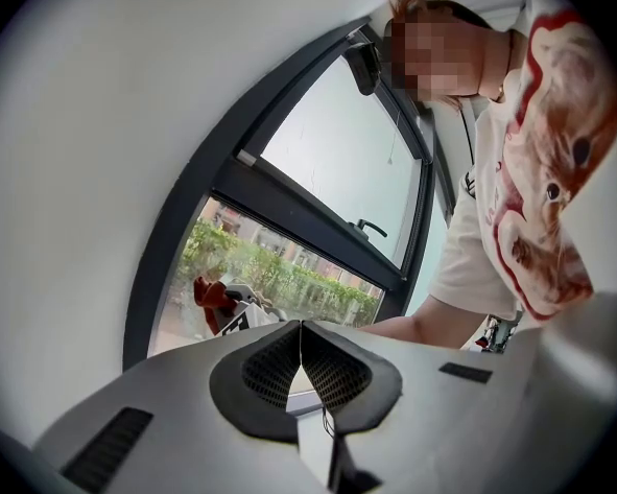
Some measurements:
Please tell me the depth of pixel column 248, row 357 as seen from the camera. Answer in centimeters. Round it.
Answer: About 6 centimetres.
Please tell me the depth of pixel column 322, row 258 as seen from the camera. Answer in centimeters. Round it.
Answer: About 51 centimetres.
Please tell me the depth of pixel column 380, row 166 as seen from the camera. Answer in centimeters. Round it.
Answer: About 60 centimetres.
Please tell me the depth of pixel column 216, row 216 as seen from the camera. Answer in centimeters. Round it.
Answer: About 32 centimetres.
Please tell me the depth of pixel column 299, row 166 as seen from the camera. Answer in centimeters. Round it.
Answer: About 39 centimetres.
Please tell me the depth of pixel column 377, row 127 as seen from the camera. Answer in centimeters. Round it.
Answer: About 58 centimetres.
